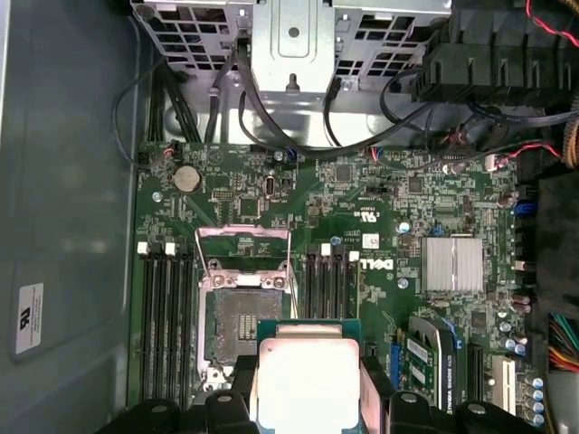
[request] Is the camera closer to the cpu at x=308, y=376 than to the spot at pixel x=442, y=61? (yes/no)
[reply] Yes
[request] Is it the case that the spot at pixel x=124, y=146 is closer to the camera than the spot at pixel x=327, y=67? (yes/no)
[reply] No
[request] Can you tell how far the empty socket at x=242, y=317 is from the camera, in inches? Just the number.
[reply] 10.9
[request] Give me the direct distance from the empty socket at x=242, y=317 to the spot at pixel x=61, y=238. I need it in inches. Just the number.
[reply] 5.5
